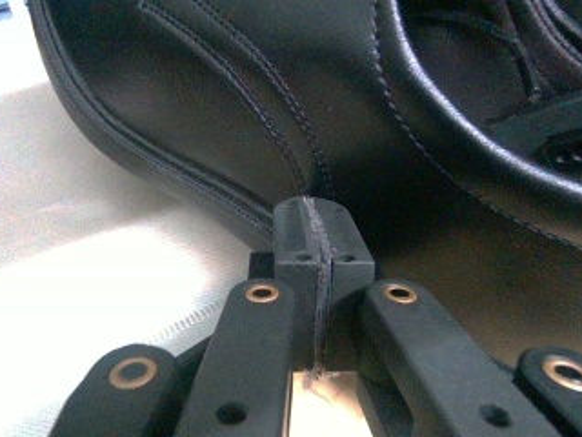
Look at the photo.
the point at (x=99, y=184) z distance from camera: 19.3 centimeters.
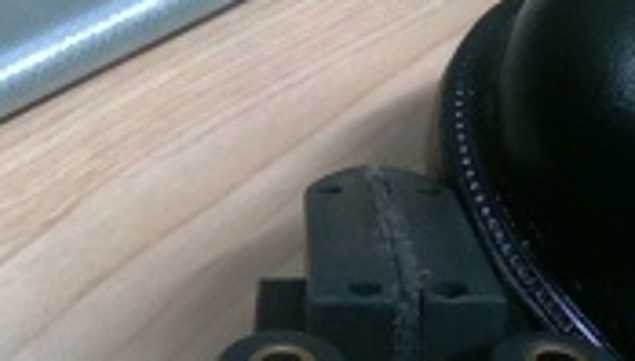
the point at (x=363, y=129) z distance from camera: 14.1 centimeters.
